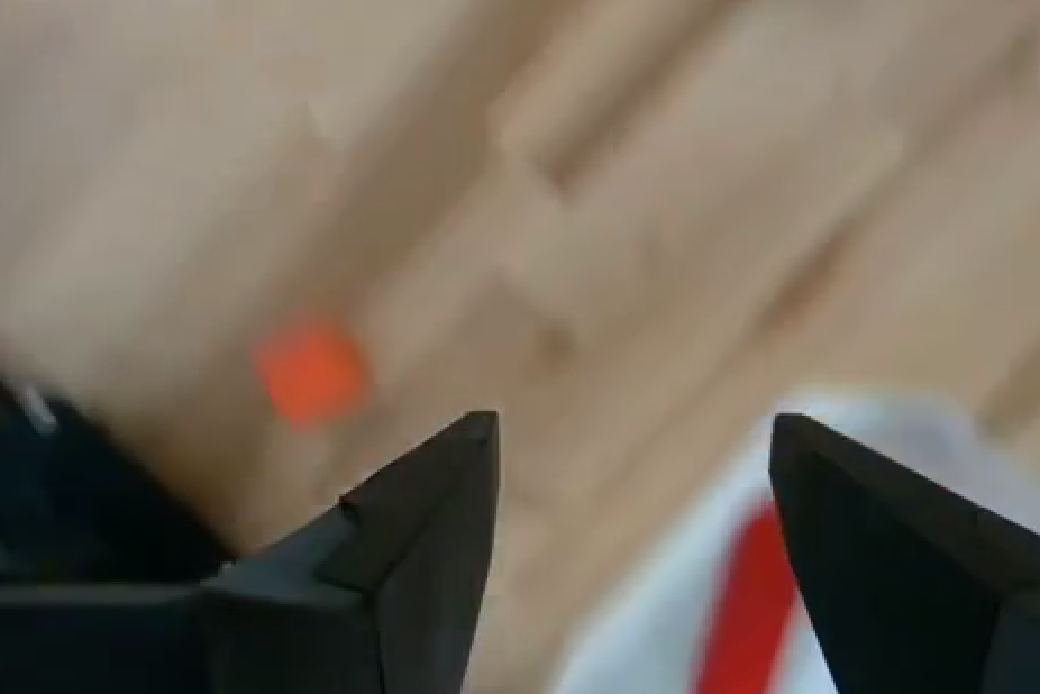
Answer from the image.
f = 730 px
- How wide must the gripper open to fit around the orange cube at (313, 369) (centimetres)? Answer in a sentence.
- It measures about 4 cm.
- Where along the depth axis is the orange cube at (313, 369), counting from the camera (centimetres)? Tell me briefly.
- About 31 cm from the camera.
